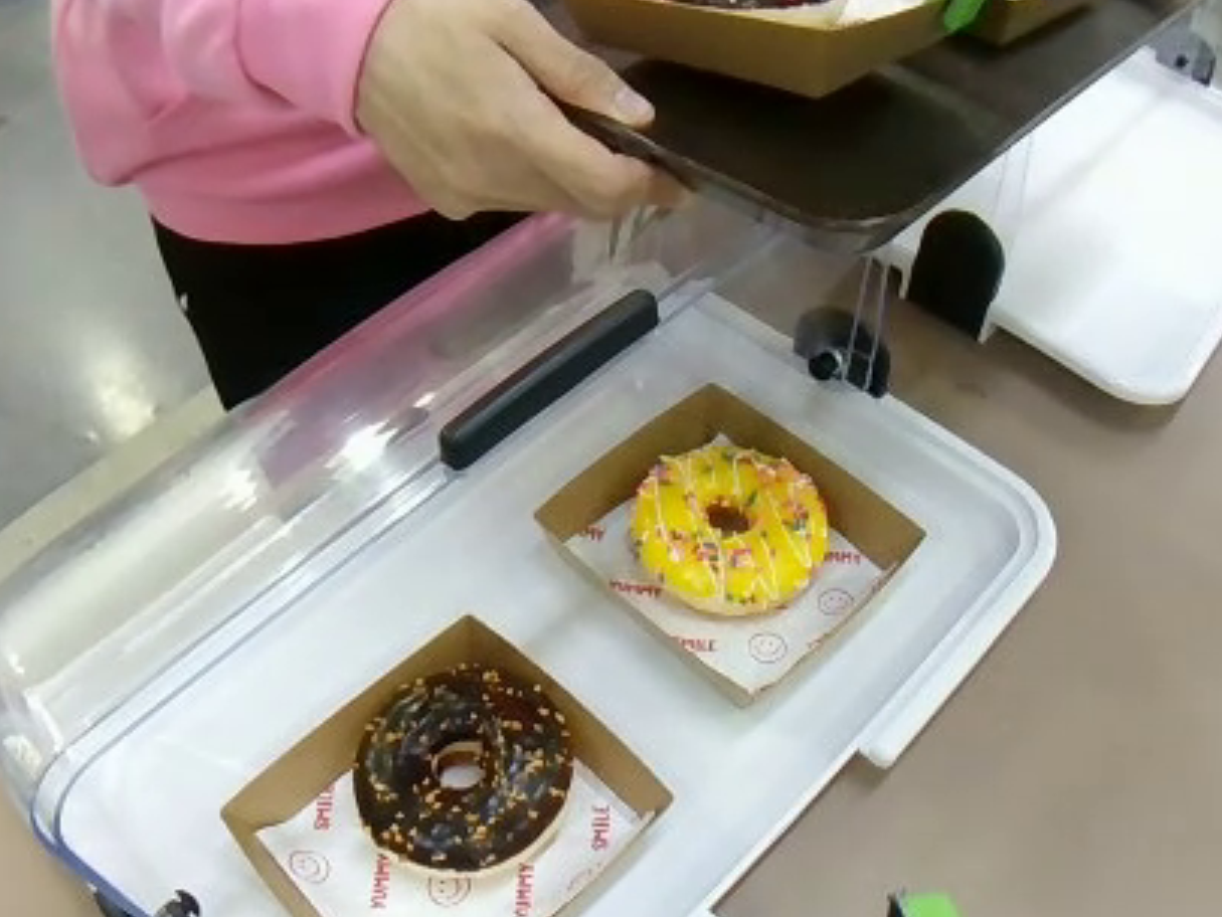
To grasp the yellow donut near (728, 523), the gripper must open about 0.09 m.
In reality, the chocolate donut near (475, 719) is 0.09 m wide.
